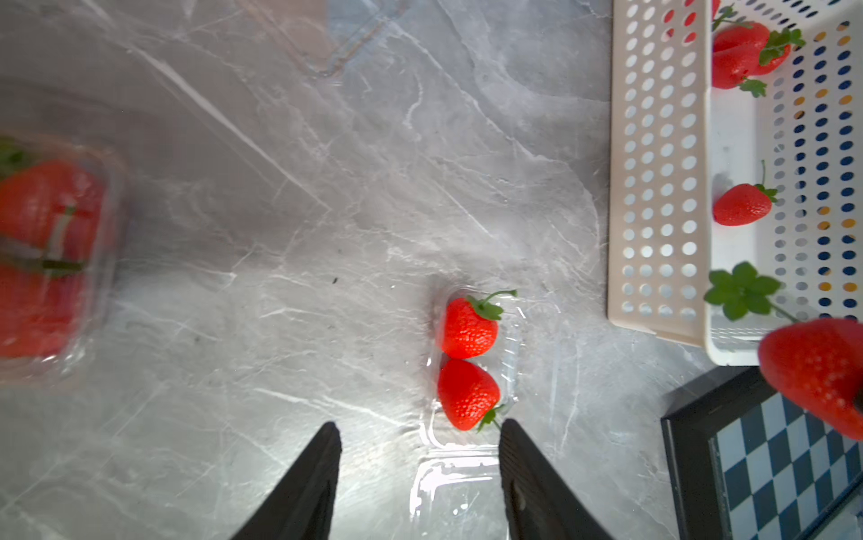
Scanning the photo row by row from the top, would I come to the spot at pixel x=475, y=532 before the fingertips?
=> no
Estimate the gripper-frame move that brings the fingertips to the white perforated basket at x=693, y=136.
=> 19.8 cm right, then 6.8 cm up, then 17.5 cm forward
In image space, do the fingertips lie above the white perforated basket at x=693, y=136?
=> no
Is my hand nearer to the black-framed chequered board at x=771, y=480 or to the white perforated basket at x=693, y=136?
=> white perforated basket
